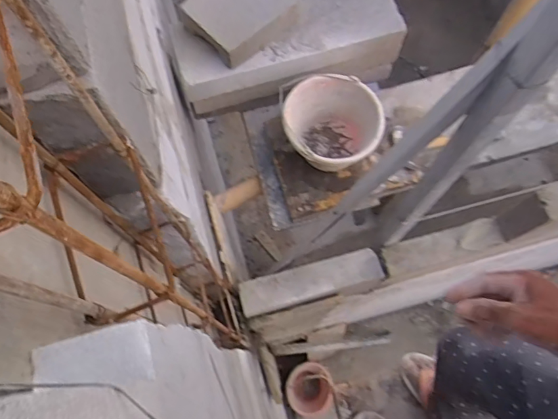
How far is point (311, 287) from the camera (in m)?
1.07
